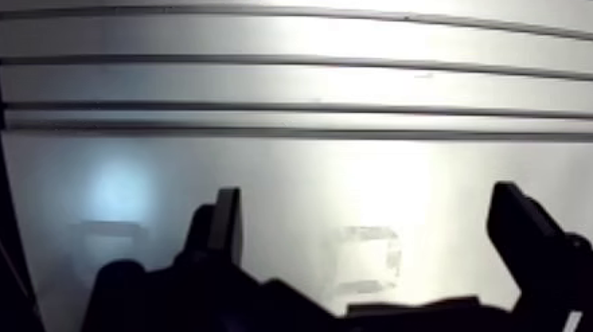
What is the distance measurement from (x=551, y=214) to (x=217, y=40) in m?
0.468

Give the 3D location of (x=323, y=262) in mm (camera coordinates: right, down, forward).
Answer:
(32, 115, 606)

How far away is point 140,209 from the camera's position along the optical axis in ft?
1.822

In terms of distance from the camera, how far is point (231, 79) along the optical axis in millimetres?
516

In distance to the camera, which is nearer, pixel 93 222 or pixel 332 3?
pixel 332 3

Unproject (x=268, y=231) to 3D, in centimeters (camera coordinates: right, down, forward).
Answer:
(-3.2, 7.5, 58.2)

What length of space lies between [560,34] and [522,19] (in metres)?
0.060

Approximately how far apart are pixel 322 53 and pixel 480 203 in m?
0.266

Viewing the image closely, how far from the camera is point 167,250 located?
0.580m

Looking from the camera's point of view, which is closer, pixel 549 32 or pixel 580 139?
pixel 549 32

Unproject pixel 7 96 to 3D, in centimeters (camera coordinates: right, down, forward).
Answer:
(-31.5, -7.3, 49.6)

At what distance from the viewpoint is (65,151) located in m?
0.517

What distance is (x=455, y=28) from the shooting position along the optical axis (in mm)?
515

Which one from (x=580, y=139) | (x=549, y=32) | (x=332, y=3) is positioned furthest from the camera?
(x=580, y=139)

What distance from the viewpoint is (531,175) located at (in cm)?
58.7

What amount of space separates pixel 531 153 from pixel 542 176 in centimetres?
3.9

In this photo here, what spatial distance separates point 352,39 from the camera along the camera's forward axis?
0.511 m

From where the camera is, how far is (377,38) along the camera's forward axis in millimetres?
513

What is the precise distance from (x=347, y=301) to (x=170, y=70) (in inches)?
13.89

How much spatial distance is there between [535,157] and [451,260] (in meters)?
0.165

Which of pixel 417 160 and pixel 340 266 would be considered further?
pixel 340 266

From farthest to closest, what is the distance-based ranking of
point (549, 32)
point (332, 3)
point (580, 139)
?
point (580, 139), point (549, 32), point (332, 3)

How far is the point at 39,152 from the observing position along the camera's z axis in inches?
20.23
